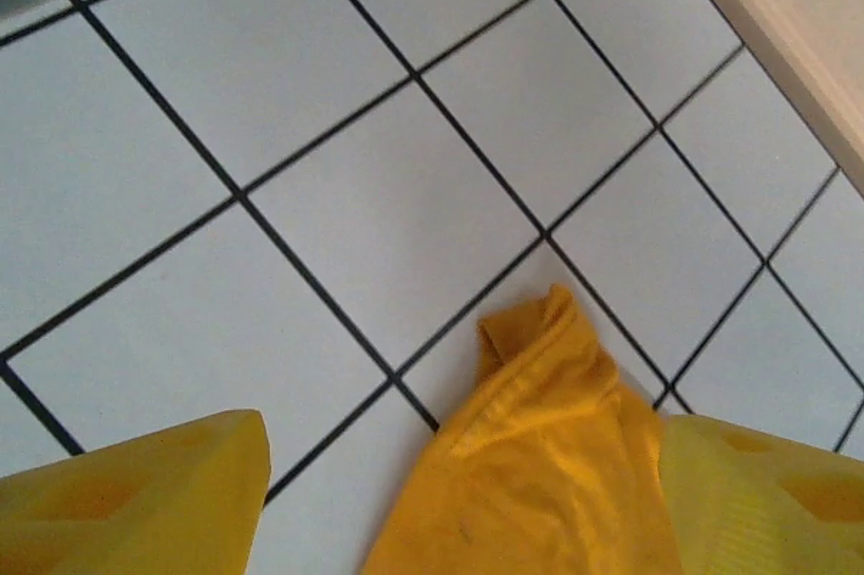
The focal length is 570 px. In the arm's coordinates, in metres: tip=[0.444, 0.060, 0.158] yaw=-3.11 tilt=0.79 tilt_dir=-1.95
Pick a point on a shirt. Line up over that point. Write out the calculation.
Shirt: at (553, 446)
Going straight down, the gripper lands at: (326, 405)
Gap right in the image ≈ 0.094 m
Gap up in the image ≈ -0.018 m
Image right, in the arm's axes = (cos(yaw), sin(yaw)) = (cos(-3.11), sin(-3.11)) = (-1.000, -0.032)
Image up, in the arm's axes = (-sin(yaw), cos(yaw)) = (0.032, -1.000)
Move = gap right · image right + gap up · image up = 0.094 · (-1.000, -0.032) + (-0.018) · (0.032, -1.000) = (-0.095, 0.015) m
New position = tip + move = (0.444, 0.060) + (-0.095, 0.015) = (0.349, 0.075) m
Length of the move = √((-0.095)² + 0.015²) = 0.096 m
Lined up already (within 0.02 m)? 0.096 ≥ 0.02, so no
